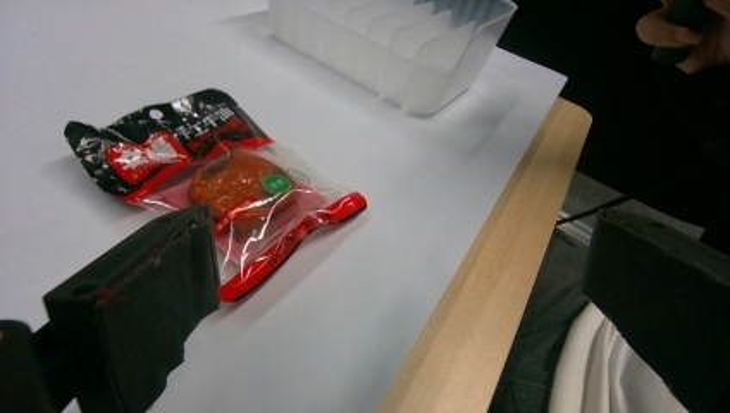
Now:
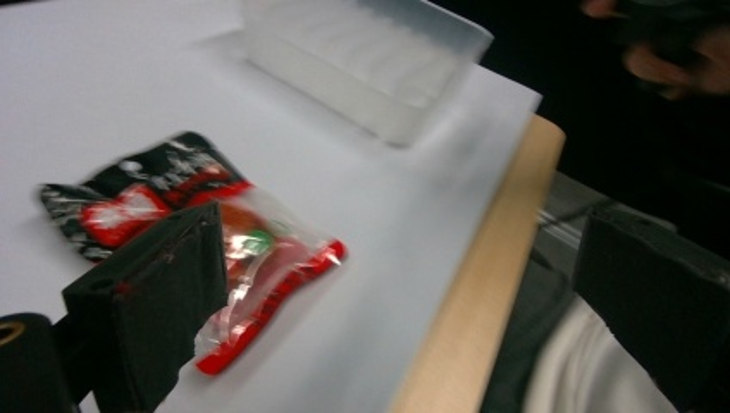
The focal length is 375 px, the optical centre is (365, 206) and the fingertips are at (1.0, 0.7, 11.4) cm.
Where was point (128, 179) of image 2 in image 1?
[151, 126]
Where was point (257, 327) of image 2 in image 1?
[273, 264]
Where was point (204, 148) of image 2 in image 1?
[226, 105]
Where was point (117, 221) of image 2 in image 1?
[139, 163]
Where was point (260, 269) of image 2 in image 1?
[277, 210]
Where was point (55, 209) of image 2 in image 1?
[82, 147]
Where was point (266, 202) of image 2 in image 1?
[284, 153]
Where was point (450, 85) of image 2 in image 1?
[474, 49]
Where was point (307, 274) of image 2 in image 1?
[324, 220]
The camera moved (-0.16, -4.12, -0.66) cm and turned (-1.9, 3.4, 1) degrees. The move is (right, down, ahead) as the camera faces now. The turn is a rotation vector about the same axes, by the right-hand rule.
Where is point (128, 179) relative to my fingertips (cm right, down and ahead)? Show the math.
In image 1: (151, 126)
Lens distortion: small
With the camera's turn undone = (151, 126) rotated by (1.9, -3.4, -1) degrees = (117, 114)
Disparity in y = 114 − 179 = -65 px
Pixels from centre = 114 − 206 = -92 px
Depth = (focal length × move down − pixels from centre × move ahead) ÷ disparity = (375 × (-4.12) − (-92) × (-0.66)) ÷ (-65) = (-1545 − 60.72) ÷ (-65) = -1605.72 ÷ (-65) = 24.7 cm
Right of the camera ≈ -15.8 cm
Down from the camera ≈ -1.8 cm
From the fingertips = (right, down, depth) − fingertips = (-15.8, -1.8, 24.7) − (1.0, 0.7, 11.4) = (-16.8, -2.5, 13.3) cm
Between the fingers? no
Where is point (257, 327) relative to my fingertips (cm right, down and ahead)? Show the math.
In image 1: (273, 264)
Lens distortion: small
With the camera's turn undone = (273, 264) rotated by (1.9, -3.4, -1) degrees = (250, 254)
Disparity in y = 254 − 327 = -73 px
Pixels from centre = 254 − 206 = 48 px
Depth = (focal length × move down − pixels from centre × move ahead) ÷ disparity = (375 × (-4.12) − 48 × (-0.66)) ÷ (-73) = (-1545 − (-31.68)) ÷ (-73) = -1513.32 ÷ (-73) = 20.7 cm
Right of the camera = (x − centre x) × depth ÷ focal length = (257 − 365) × 20.7 ÷ 375 = -6.0 cm
Down from the camera = (y − centre y) × depth ÷ focal length = (327 − 206) × 20.7 ÷ 375 = 6.7 cm
From the fingertips = (right, down, depth) − fingertips = (-6.0, 6.7, 20.7) − (1.0, 0.7, 11.4) = (-7.0, 6.0, 9.3) cm
Between the fingers? no
